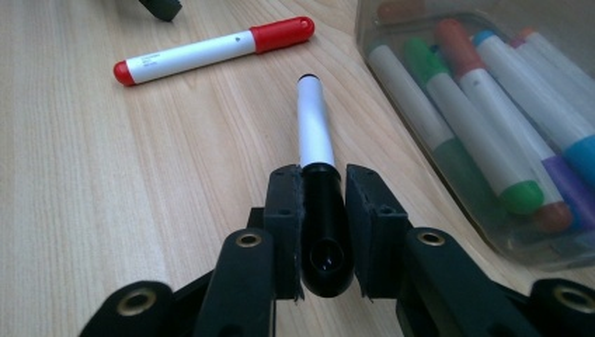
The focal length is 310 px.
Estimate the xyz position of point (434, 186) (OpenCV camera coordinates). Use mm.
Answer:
(76, 10, 168)

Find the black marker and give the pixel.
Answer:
(313, 131)

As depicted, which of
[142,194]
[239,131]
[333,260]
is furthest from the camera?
[239,131]

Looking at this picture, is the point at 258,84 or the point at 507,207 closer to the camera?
the point at 507,207

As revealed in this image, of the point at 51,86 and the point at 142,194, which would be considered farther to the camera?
the point at 51,86

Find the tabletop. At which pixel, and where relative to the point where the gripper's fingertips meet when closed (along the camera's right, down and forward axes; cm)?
[104, 183], offset (-11.0, 0.1, 4.7)

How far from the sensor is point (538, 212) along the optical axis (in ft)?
0.426

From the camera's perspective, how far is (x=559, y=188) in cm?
13.6

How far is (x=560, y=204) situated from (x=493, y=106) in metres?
0.056

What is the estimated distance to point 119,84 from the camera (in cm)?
19.5

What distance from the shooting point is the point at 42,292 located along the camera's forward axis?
0.433 ft

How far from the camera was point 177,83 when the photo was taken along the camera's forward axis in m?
0.198

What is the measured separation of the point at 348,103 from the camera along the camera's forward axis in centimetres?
19.7

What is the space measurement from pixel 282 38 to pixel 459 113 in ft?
0.404

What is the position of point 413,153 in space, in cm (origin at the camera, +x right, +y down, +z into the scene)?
(6.8, -0.9, 17.8)

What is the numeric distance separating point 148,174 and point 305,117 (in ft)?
0.295

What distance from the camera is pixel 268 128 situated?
0.601 feet

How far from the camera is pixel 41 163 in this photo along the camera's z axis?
0.164 meters

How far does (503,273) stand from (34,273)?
21.7cm
